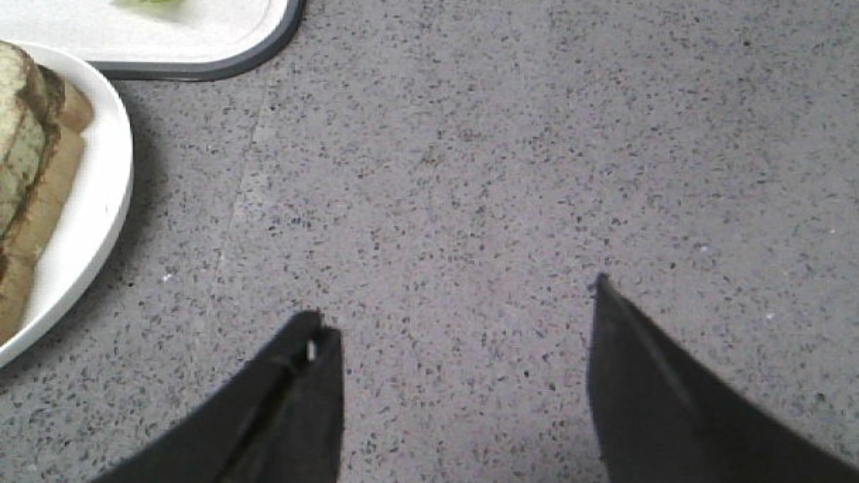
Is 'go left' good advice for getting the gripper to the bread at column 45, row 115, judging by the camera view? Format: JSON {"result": "yes"}
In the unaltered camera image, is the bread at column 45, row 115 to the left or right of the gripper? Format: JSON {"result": "left"}
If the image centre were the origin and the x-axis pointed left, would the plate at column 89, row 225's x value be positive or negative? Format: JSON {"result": "positive"}
